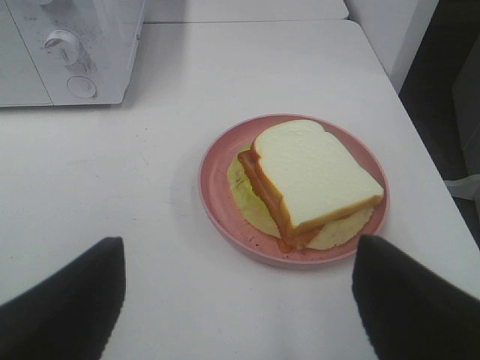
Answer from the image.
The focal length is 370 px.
**I want to know how far the sandwich seen at column 298, row 187 is from the camera.
A. 72cm
B. 20cm
C. 38cm**
C

**How far to the side of the end effector does the sandwich seen at column 298, row 187 lie?
A. right: 6cm
B. left: 6cm**
A

**How far forward is the microwave seen at column 67, row 50, measured from the fingertips along where the gripper points?
A. 35cm
B. 71cm**
A

**how do i move the hand so it points straight at the microwave seen at column 67, row 50, left/right and up/down
A. left: 19cm; up: 4cm
B. left: 19cm; down: 4cm
C. right: 19cm; down: 4cm
D. right: 19cm; up: 4cm**
A

**Looking at the image, is the pink plate seen at column 259, row 245 situated on the gripper's left or right?
A. left
B. right**
B

